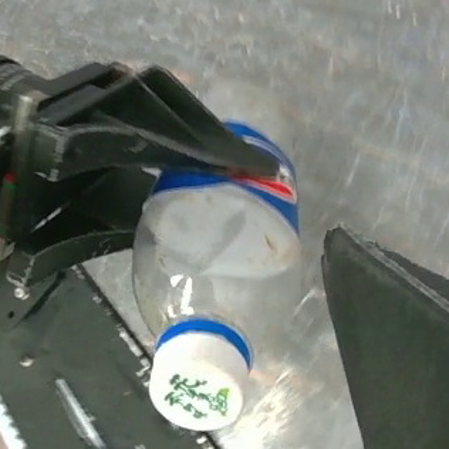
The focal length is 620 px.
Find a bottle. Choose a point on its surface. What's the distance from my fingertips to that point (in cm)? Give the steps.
Where the fingertips would meet: pixel (146, 236), depth ≈ 15.0 cm
Bottle: pixel (216, 274), depth ≈ 22.0 cm
Forward = object depth - fingertip depth = 22.0 - 15.0 = 7.0 cm
Right of the fingertips ≈ 2.4 cm
Down from the fingertips ≈ 2.2 cm
Total distance = √(forward² + right² + down²) = √(7.0² + 2.4² + 2.2²) = 7.7 cm
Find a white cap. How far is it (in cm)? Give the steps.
Position in the image: (199, 367)
Edge pixels: (190, 430), (206, 333)
Apparent size = √((206 - 190)² + (430 - 333)²) = 98 px
Physical size ≈ 3.1 cm
Depth = focal length × physical size / apparent size = 620 × 3.1 / 98 = 19.6 cm
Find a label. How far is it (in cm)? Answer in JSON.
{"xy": [274, 189], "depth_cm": 28.6}
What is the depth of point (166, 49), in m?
0.519
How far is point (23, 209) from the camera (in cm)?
24.9
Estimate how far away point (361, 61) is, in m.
0.422
